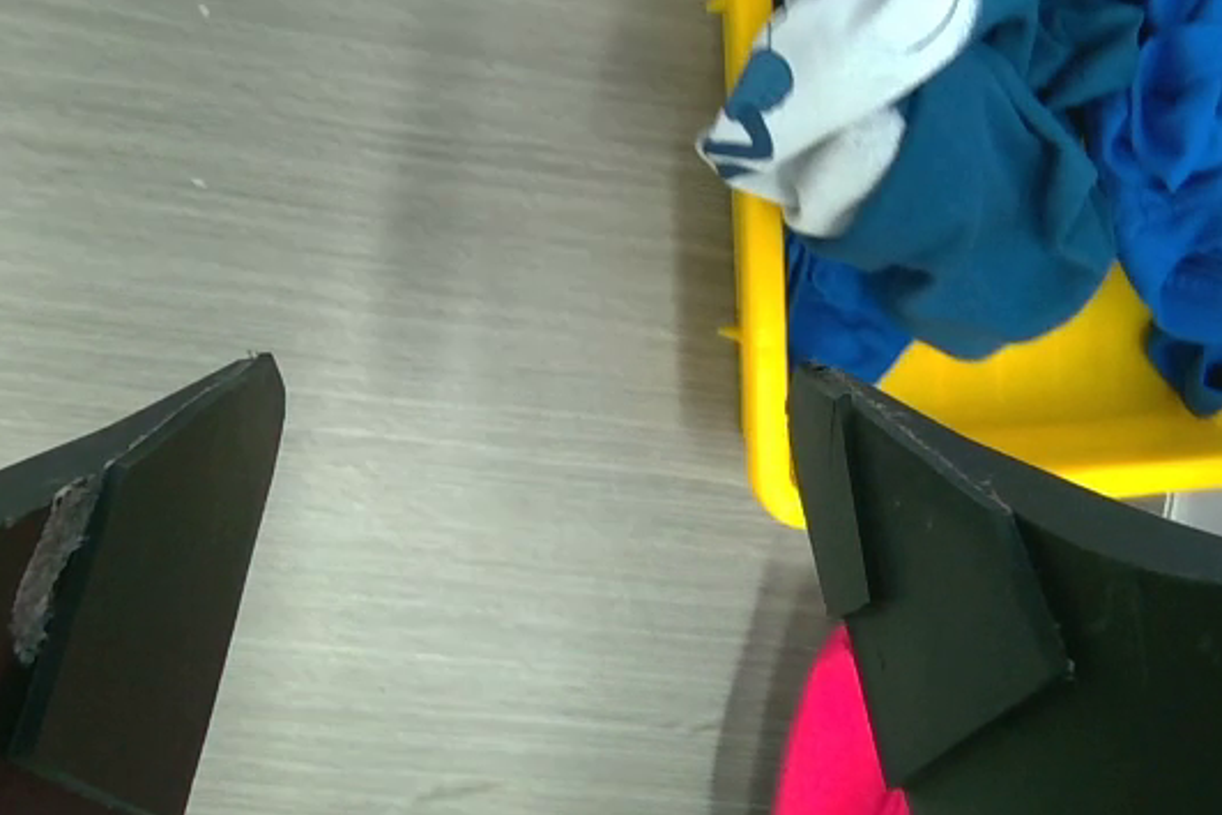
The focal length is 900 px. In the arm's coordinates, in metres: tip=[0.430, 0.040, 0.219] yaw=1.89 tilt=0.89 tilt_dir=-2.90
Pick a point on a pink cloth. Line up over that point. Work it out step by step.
Pink cloth: pixel (834, 793)
Going straight down, the gripper lands at: (492, 331)
Offset right in the picture ≈ 0.126 m
Offset up in the picture ≈ -0.166 m
Picture right, in the arm's axes = (cos(yaw), sin(yaw)) = (cos(1.89), sin(1.89)) = (-0.314, 0.949)
Picture up, in the arm's axes = (-sin(yaw), cos(yaw)) = (-0.949, -0.314)
Move = offset right * picture right + offset up * picture up = 0.126 * (-0.314, 0.949) + (-0.166) * (-0.949, -0.314) = (0.118, 0.172) m
New position = tip + move = (0.430, 0.040) + (0.118, 0.172) = (0.548, 0.212) m
Length of the move = sqrt(0.118^2 + 0.172^2) = 0.209 m
Lined up before moving (within 0.02 m)? 0.209 >= 0.02, so no
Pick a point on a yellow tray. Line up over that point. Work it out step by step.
Yellow tray: pixel (1073, 401)
Going straight down, the gripper lands at: (492, 331)
Offset right in the picture ≈ 0.243 m
Offset up in the picture ≈ -0.028 m
Picture right, in the arm's axes = (cos(yaw), sin(yaw)) = (cos(1.89), sin(1.89)) = (-0.314, 0.949)
Picture up, in the arm's axes = (-sin(yaw), cos(yaw)) = (-0.949, -0.314)
Move = offset right * picture right + offset up * picture up = 0.243 * (-0.314, 0.949) + (-0.028) * (-0.949, -0.314) = (-0.050, 0.239) m
New position = tip + move = (0.430, 0.040) + (-0.050, 0.239) = (0.380, 0.279) m
Length of the move = sqrt((-0.050)^2 + 0.239^2) = 0.244 m
Lined up before moving (within 0.02 m)? 0.244 >= 0.02, so no
